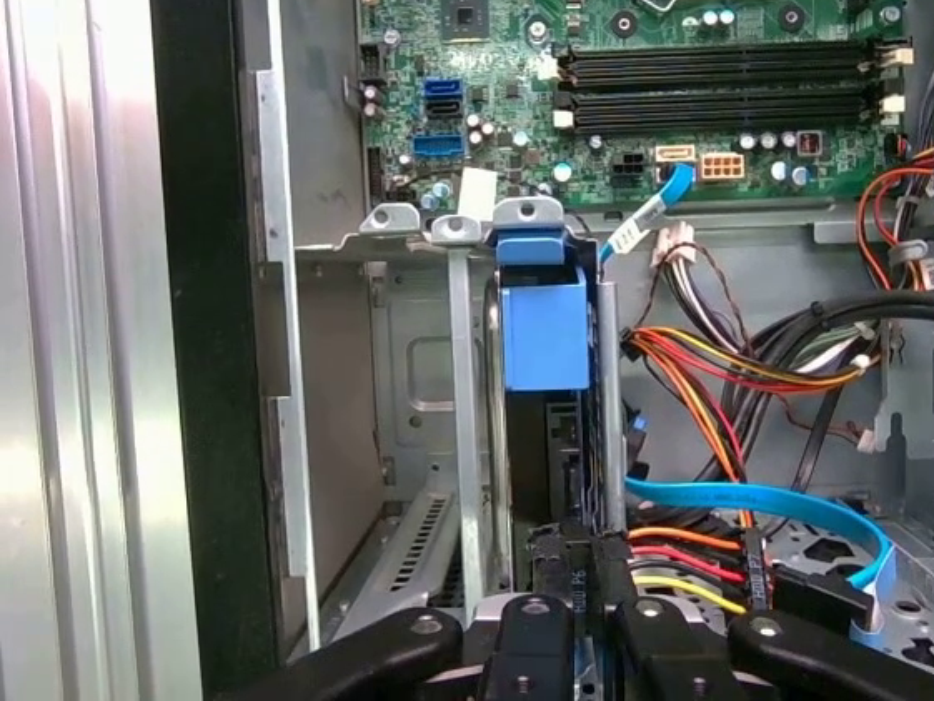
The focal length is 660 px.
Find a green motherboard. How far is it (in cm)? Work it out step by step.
Location: (501, 9)
Endpoints: (363, 56), (896, 56)
Size in pixels = 896 - 363 = 533 px
Actual size ≈ 23.6 cm
Distance = focal length × actual size / size in pixels = 660 × 23.6 / 533 = 29.2 cm
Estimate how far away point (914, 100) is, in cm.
30.5
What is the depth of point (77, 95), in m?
0.33
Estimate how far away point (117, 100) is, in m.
0.33
